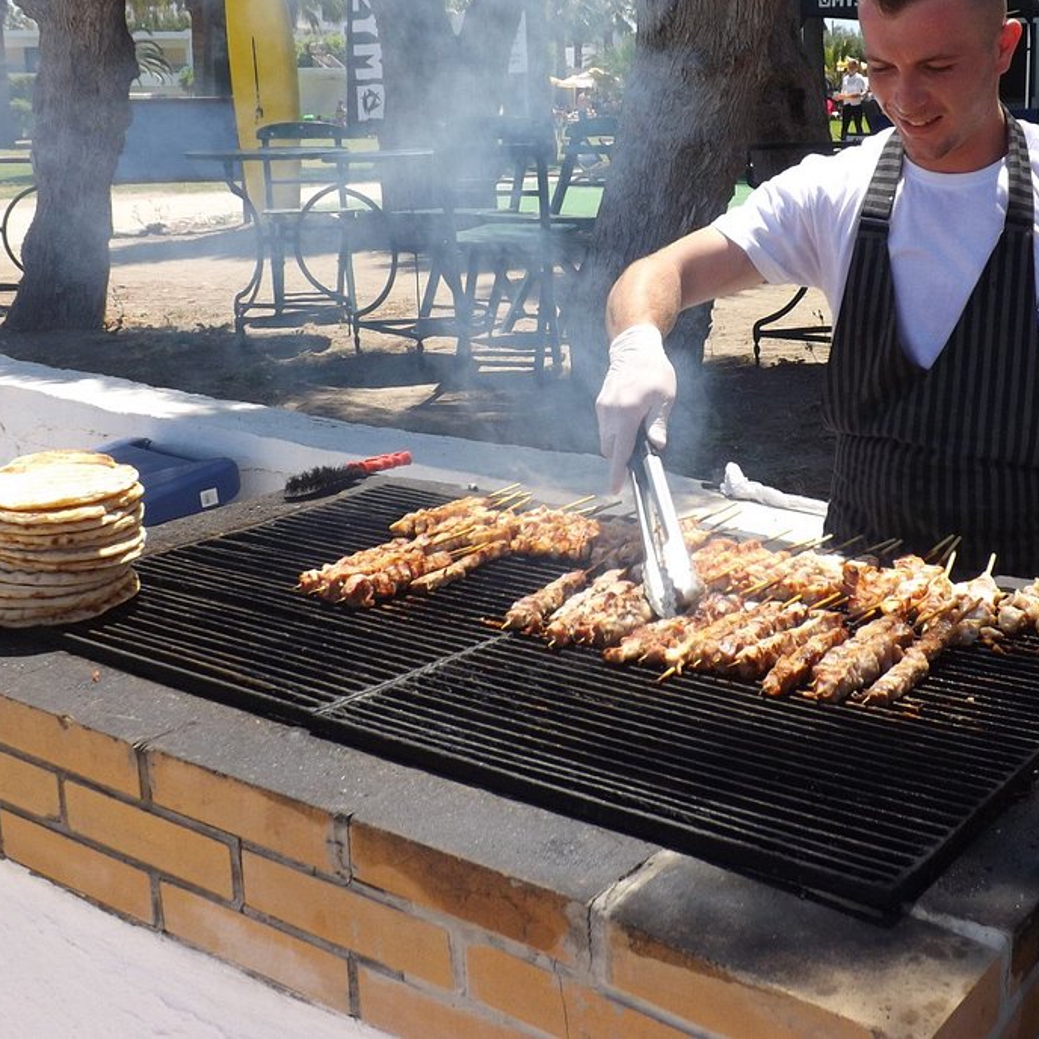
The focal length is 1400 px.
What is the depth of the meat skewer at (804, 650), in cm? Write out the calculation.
Edge pixels: (764, 694), (842, 616)
Real span: about 16.7 cm
Apparent span = sqrt((842 - 764)^2 + (694 - 616)^2) = 110 px
Depth = focal length * real span / apparent span = 1400 * 16.7 / 110 = 212.5 cm
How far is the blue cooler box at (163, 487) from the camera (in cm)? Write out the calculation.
Edge pixels: (98, 447), (239, 489)
Real span: about 41.7 cm
Apparent span = sqrt((239 - 98)^2 + (489 - 447)^2) = 147 px
Depth = focal length * real span / apparent span = 1400 * 41.7 / 147 = 397.1 cm
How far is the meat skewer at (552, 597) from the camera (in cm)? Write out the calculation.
Edge pixels: (512, 631), (578, 568)
Real span: about 15.4 cm
Apparent span = sqrt((578 - 512)^2 + (631 - 568)^2) = 91 px
Depth = focal length * real span / apparent span = 1400 * 15.4 / 91 = 236.9 cm
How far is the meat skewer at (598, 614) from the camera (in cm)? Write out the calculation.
Edge pixels: (549, 643), (641, 586)
Real span: about 17.8 cm
Apparent span = sqrt((641 - 549)^2 + (643 - 586)^2) = 108 px
Depth = focal length * real span / apparent span = 1400 * 17.8 / 108 = 230.7 cm
